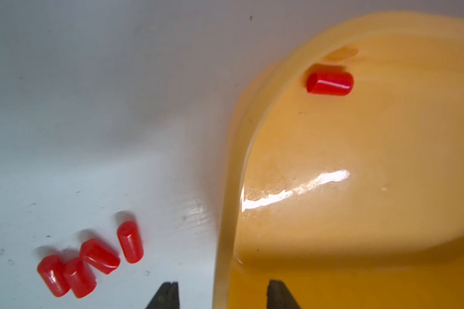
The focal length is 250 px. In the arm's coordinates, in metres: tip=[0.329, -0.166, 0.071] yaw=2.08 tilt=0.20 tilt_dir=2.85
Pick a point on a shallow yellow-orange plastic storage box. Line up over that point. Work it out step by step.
Shallow yellow-orange plastic storage box: pixel (401, 200)
Going straight down, the gripper lands at: (210, 206)
Error right in the image ≈ 0.133 m
Error up in the image ≈ -0.006 m, ignoring height (the point only appears above the landing spot because of the viewpoint)
Image right, in the arm's axes = (cos(yaw), sin(yaw)) = (cos(2.08), sin(2.08)) = (-0.487, 0.873)
Image up, in the arm's axes = (-sin(yaw), cos(yaw)) = (-0.873, -0.487)
Move = error right × image right + error up × image up = 0.133 × (-0.487, 0.873) + (-0.006) × (-0.873, -0.487) = (-0.060, 0.119) m
Goal = tip + move = (0.329, -0.166) + (-0.060, 0.119) = (0.269, -0.047) m
Distance to move = √((-0.060)² + 0.119²) = 0.133 m
Lined up before moving (within 0.02 m)? 0.133 ≥ 0.02, so no
